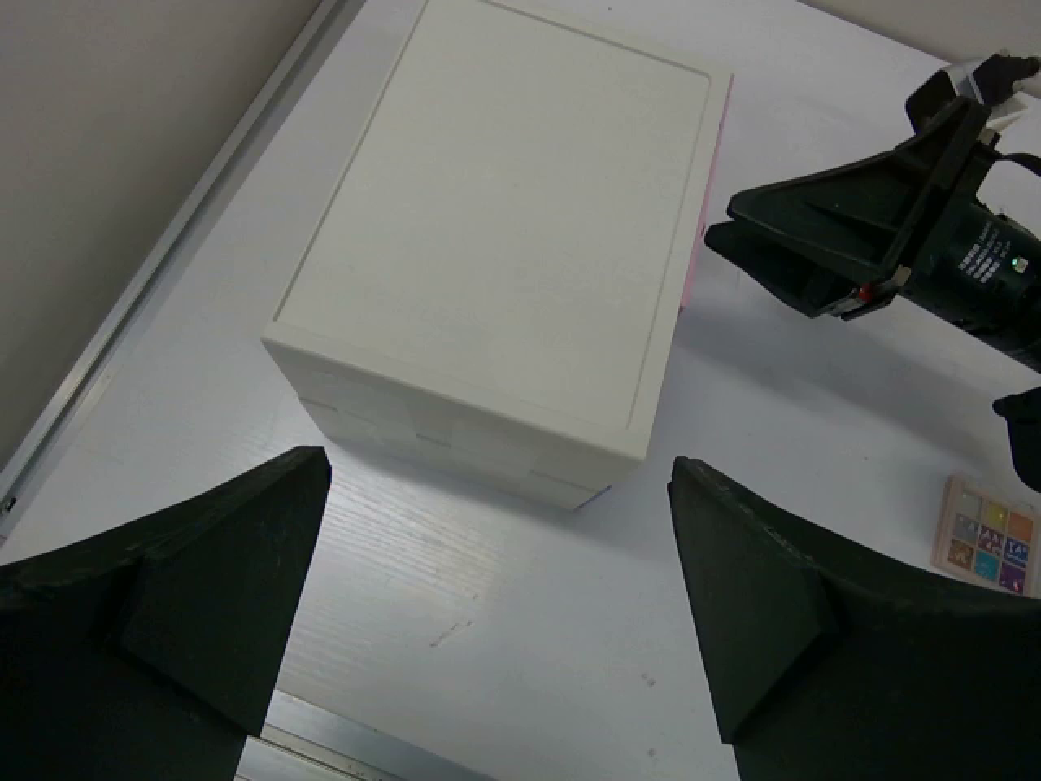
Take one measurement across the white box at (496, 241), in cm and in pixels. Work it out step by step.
Actual size ~ 16.3 cm
Opposite edges: (334, 193), (681, 296)
Size in pixels = sqrt((681 - 334)**2 + (296 - 193)**2) = 362 px
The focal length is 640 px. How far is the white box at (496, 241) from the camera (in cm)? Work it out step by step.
Depth = focal length * actual size / size in pixels = 640 * 16.3 / 362 = 28.8 cm
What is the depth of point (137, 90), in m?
0.43
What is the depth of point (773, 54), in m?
0.57
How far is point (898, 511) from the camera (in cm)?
44.4
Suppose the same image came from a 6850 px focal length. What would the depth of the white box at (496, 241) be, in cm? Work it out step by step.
Depth = focal length * actual size / size in pixels = 6850 * 16.3 / 362 = 308.4 cm
